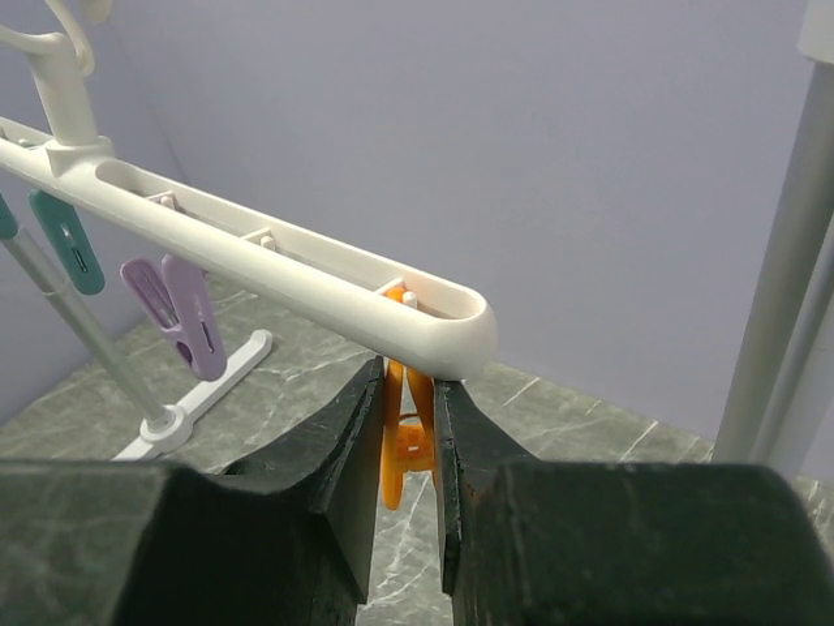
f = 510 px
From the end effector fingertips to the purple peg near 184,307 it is 4.1 inches.
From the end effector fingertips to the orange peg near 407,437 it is 0.7 inches.
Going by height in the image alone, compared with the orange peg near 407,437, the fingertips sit higher.
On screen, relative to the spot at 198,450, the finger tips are higher.
